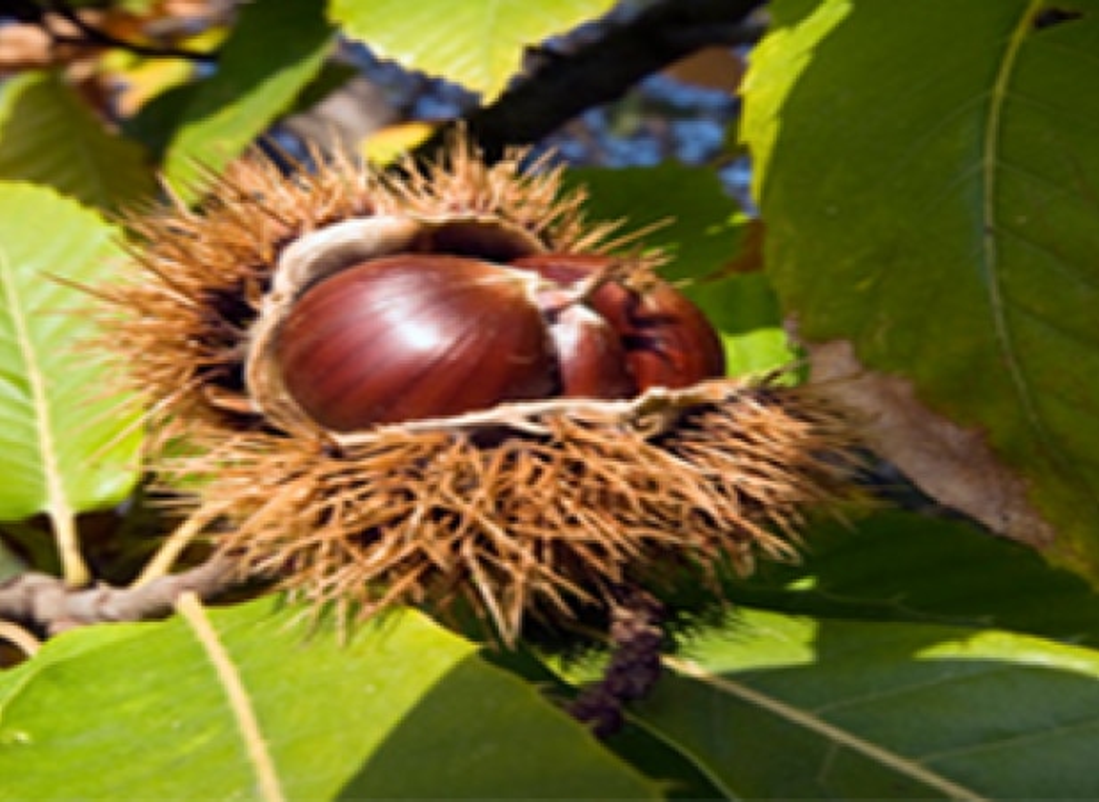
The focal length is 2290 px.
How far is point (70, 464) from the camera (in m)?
0.315
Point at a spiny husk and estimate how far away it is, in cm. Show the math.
Position in the image: (462, 469)
Opposite edges: (109, 319), (793, 533)
Size in the image = √((793 - 109)² + (533 - 319)²) = 717 px
Actual size ≈ 8.2 cm
Distance from the camera = focal length · actual size / size in the image = 2290 · 8.2 / 717 = 26.2 cm
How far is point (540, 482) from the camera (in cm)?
25.5
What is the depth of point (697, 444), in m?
0.264
